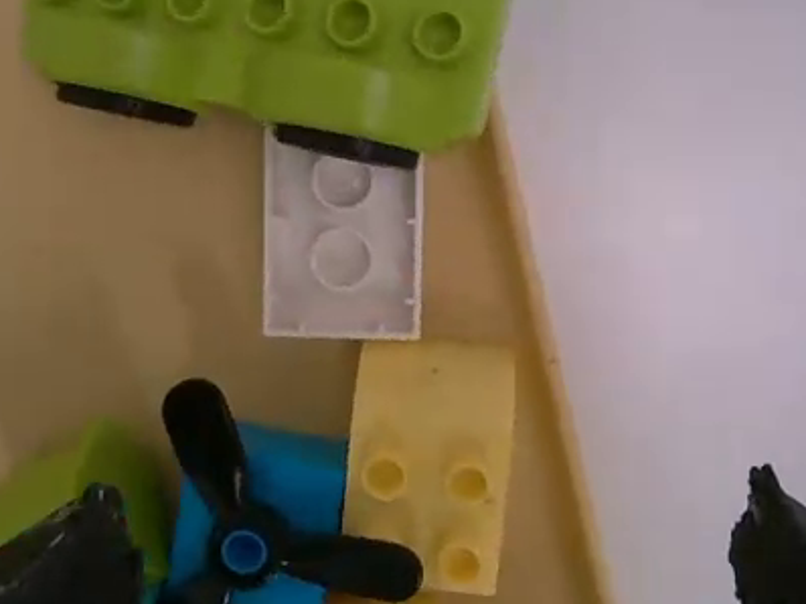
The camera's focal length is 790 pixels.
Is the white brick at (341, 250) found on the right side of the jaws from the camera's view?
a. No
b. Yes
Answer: a. No
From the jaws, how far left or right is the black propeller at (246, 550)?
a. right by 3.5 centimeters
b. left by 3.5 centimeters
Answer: b. left by 3.5 centimeters
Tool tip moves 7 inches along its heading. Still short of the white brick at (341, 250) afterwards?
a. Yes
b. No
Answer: b. No
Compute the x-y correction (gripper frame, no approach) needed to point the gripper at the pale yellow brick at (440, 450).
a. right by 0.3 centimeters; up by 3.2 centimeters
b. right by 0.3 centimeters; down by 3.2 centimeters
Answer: b. right by 0.3 centimeters; down by 3.2 centimeters
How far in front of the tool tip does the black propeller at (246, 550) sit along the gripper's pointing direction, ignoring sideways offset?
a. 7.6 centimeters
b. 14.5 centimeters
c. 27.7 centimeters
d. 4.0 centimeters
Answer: d. 4.0 centimeters
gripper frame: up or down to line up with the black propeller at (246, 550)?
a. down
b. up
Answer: a. down
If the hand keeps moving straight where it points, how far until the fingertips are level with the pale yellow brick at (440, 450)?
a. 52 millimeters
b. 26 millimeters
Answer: a. 52 millimeters
